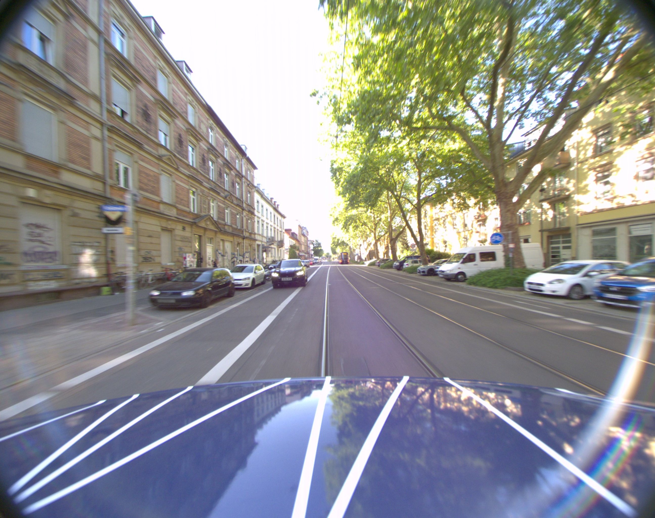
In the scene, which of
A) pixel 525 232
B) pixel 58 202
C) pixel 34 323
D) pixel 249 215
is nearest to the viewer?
pixel 34 323

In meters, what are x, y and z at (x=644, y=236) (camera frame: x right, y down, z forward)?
(21.27, -1.68, 15.52)

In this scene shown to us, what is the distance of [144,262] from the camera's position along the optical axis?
13.4 m

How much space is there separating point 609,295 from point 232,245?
1092 inches

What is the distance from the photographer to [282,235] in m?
54.5

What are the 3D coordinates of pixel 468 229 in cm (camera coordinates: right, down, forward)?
(2122, -481, 3504)

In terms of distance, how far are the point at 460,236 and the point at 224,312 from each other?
127ft

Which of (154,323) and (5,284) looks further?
(5,284)

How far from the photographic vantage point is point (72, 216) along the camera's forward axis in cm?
954

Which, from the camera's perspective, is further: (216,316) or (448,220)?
(448,220)

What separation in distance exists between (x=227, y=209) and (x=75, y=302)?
689 inches

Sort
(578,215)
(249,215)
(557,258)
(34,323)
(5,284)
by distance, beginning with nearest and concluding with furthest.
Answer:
(34,323) < (5,284) < (578,215) < (557,258) < (249,215)

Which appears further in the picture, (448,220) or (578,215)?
(448,220)

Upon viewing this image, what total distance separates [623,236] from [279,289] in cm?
2466

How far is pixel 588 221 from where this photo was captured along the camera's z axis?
61.7ft

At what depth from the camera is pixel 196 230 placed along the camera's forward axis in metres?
18.7

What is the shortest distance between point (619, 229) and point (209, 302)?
89.4 feet

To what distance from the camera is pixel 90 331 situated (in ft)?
19.3

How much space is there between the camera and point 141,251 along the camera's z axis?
13257 millimetres

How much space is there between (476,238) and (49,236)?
39.7 metres

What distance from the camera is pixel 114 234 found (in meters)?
10.5

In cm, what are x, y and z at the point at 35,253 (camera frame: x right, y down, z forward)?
(-1089, -29, 854)

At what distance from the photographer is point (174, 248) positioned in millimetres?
16152
